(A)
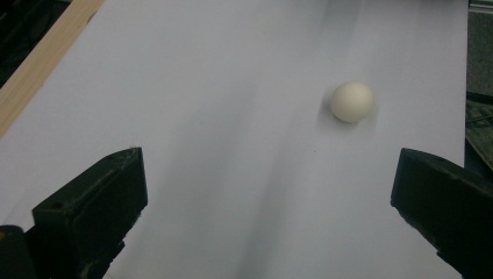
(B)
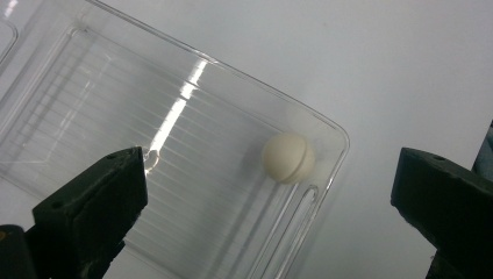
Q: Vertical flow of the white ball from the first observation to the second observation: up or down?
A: Down.
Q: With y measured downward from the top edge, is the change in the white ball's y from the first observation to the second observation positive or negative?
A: Positive.
